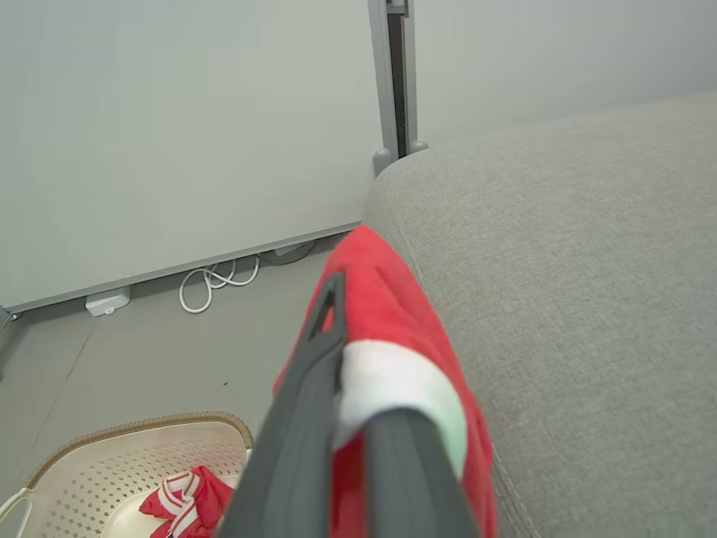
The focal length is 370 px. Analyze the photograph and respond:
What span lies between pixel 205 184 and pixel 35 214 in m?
0.339

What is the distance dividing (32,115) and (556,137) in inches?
31.67

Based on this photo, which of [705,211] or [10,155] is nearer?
[705,211]

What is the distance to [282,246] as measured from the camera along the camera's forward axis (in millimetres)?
853

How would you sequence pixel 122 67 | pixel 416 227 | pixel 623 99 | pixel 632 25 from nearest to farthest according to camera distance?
pixel 416 227
pixel 122 67
pixel 632 25
pixel 623 99

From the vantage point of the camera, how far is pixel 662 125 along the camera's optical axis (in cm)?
39.9

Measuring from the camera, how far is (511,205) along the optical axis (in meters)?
0.332

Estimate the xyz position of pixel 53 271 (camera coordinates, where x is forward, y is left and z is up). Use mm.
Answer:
(774, 672, -6)

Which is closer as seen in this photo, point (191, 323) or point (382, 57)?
point (382, 57)

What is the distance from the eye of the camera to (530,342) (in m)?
0.233

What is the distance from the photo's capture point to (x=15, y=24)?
50.1cm

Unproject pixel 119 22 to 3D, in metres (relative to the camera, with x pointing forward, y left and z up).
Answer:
(0.531, 0.367, 0.378)

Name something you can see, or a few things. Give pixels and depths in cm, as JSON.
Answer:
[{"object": "basket", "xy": [124, 456], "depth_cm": 47.2}]

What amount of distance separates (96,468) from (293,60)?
0.681 m

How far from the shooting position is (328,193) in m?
0.788

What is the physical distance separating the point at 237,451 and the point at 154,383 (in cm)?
31.9

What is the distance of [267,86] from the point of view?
63.2cm

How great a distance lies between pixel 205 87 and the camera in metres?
0.612
